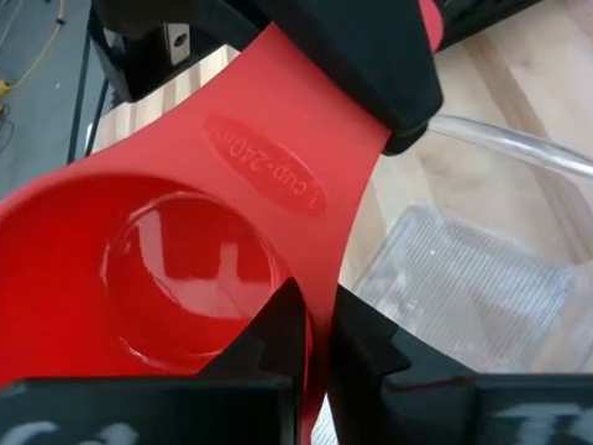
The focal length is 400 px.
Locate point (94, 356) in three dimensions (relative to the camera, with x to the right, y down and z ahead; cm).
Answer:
(-6.3, 4.2, 12.0)

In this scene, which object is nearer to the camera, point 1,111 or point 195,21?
point 195,21

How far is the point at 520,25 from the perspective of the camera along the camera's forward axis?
0.34m

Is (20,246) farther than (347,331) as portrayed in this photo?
Yes

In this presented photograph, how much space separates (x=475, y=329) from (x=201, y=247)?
21.7cm

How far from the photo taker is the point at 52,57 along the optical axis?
3098 millimetres

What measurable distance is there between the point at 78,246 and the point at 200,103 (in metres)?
0.06

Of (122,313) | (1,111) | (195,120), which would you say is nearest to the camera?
(195,120)

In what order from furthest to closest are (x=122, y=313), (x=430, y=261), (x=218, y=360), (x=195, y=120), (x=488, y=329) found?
(x=430, y=261)
(x=488, y=329)
(x=122, y=313)
(x=195, y=120)
(x=218, y=360)

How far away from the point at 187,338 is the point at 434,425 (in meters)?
0.10

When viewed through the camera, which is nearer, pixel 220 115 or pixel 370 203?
pixel 220 115

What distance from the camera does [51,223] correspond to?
0.10m

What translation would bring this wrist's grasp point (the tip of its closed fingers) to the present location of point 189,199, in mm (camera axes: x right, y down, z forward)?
(-37, -27, 13)

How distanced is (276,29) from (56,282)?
91 millimetres

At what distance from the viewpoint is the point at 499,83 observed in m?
0.33

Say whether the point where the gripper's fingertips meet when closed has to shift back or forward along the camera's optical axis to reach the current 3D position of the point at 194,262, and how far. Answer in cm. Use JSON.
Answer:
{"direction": "forward", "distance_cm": 2.0}

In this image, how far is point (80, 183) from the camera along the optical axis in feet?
0.30

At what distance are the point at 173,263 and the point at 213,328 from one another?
26mm

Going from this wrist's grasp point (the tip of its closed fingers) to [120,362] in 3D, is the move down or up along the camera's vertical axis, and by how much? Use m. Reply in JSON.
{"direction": "down", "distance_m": 0.025}

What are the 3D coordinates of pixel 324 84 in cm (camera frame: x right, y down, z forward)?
(0.6, -2.9, 8.6)

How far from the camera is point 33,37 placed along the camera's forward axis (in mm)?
3432

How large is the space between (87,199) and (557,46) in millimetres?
363

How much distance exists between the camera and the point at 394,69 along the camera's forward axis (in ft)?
0.26

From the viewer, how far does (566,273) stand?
262mm

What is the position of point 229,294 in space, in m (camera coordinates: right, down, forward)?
(-0.023, 0.024, 0.132)

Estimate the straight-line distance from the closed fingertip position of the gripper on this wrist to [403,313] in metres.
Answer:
0.21

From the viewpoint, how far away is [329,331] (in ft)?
0.28
